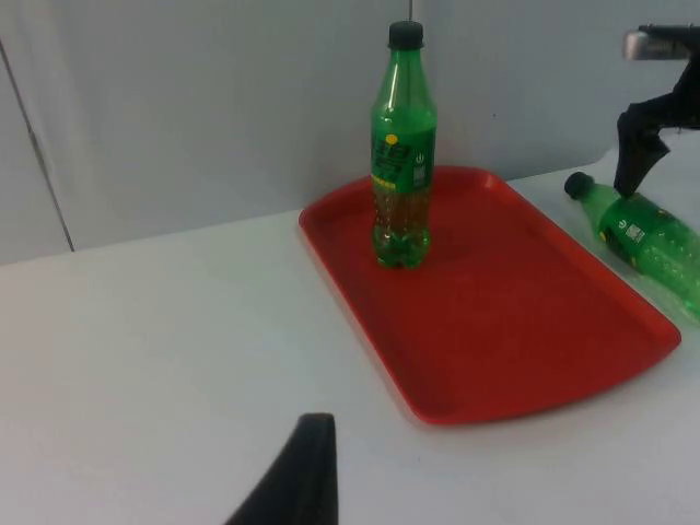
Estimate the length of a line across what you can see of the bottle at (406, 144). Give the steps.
Physical size ≈ 5.6 cm
Edges: (372, 144), (434, 144)
Size in pixels = 434 − 372 = 62 px
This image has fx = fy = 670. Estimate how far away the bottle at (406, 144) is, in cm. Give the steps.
Depth = focal length × physical size ÷ size in pixels = 670 × 5.6 ÷ 62 = 60.5 cm
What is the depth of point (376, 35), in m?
0.671
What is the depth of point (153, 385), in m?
0.564
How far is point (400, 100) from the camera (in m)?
0.575
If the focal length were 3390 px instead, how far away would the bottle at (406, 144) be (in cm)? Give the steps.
Depth = focal length × physical size ÷ size in pixels = 3390 × 5.6 ÷ 62 = 306.2 cm
